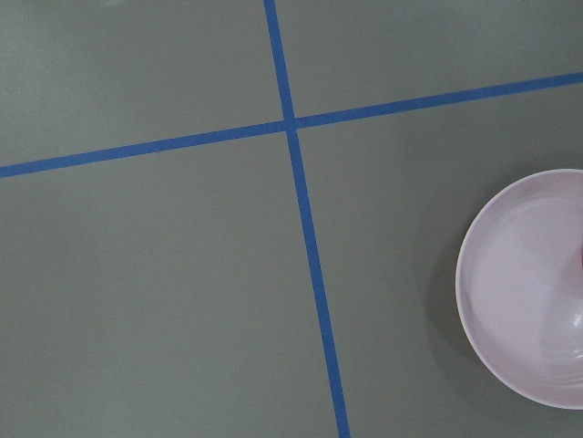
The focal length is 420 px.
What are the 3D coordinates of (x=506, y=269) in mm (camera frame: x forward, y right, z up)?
(373, 190, -43)

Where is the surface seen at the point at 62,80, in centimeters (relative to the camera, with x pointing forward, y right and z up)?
(38.6, -21.0, 12.8)

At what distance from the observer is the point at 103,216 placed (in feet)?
1.241

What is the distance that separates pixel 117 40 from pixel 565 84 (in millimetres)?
417

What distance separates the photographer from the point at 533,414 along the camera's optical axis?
1.213ft

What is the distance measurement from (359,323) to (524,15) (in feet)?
1.070

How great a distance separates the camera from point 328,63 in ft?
1.281

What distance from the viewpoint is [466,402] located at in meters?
0.370

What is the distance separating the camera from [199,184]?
1.251ft

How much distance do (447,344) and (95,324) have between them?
1.021 feet

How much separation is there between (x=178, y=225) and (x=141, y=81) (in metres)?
0.137

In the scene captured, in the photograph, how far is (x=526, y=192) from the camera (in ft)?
1.203

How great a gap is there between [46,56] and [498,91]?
41.9 centimetres

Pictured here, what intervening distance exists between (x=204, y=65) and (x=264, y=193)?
0.131 meters

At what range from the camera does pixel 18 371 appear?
0.368 m

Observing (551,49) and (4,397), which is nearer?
(4,397)

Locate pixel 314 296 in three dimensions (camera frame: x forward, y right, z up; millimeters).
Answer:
(375, 21, -67)

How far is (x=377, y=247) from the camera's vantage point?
14.92 inches

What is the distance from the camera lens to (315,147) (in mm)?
385
